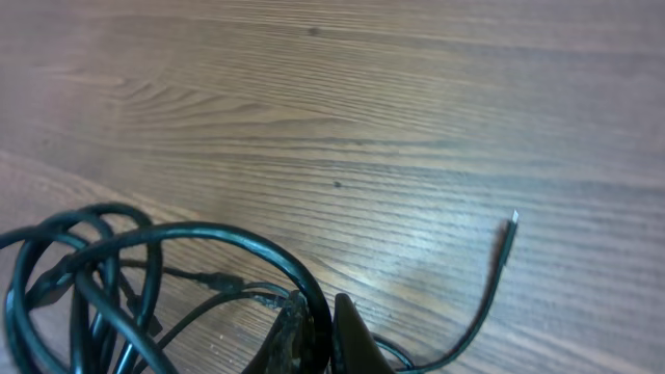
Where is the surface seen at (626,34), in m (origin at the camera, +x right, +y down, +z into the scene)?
(0.228, -0.116, 0.258)

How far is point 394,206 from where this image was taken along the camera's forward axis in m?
0.265

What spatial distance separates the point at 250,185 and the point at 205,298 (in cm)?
10.3

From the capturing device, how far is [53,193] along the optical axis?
0.363 meters

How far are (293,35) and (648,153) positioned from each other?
309 mm

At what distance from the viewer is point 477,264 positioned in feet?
0.779

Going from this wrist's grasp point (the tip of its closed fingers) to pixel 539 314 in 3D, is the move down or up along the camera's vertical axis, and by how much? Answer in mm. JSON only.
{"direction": "down", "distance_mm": 50}

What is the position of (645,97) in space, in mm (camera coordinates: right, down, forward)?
(228, -63, 242)

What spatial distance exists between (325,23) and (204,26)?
14.6 cm

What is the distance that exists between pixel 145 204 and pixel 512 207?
322 mm

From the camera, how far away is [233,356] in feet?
0.859

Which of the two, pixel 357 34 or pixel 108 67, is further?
pixel 108 67

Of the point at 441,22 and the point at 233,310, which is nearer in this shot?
the point at 233,310

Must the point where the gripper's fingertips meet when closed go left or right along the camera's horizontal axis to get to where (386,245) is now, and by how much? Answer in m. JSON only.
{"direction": "right", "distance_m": 0.043}

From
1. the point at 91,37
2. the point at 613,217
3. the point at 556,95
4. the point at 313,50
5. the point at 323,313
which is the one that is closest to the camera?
the point at 323,313

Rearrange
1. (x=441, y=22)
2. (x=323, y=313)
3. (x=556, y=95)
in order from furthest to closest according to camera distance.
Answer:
(x=441, y=22)
(x=556, y=95)
(x=323, y=313)

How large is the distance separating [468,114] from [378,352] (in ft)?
0.817

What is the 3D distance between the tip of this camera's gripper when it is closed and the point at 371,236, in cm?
17.1

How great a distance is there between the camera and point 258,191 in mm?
299

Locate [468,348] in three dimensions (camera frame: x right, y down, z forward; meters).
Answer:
(0.092, 0.109, 0.224)

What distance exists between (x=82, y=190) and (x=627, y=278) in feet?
1.559

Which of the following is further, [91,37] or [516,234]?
[91,37]

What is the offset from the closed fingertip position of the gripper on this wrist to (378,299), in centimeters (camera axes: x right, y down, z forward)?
(3.6, 4.9, 15.3)

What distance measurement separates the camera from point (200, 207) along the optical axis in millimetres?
310

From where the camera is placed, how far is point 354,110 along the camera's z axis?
29.9 centimetres

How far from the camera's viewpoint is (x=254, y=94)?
0.333 metres

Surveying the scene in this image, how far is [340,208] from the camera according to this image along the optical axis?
0.904ft
